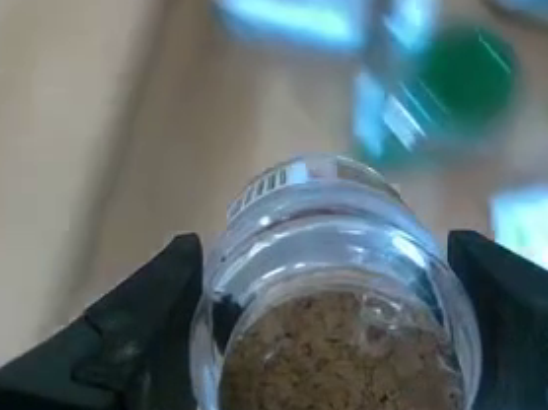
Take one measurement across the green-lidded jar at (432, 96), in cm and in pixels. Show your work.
Physical span: about 4.0 cm
Edges: (404, 68), (477, 142)
Span in pixels = sqrt((477 - 404)^2 + (142 - 68)^2) = 104 px
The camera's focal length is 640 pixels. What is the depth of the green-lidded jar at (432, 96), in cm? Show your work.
Depth = focal length * physical span / span in pixels = 640 * 4.0 / 104 = 24.6 cm
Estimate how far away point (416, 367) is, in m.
0.077
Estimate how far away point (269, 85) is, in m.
0.343
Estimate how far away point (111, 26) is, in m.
0.296
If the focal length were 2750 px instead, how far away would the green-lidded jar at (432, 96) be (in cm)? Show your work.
Depth = focal length * physical span / span in pixels = 2750 * 4.0 / 104 = 105.8 cm
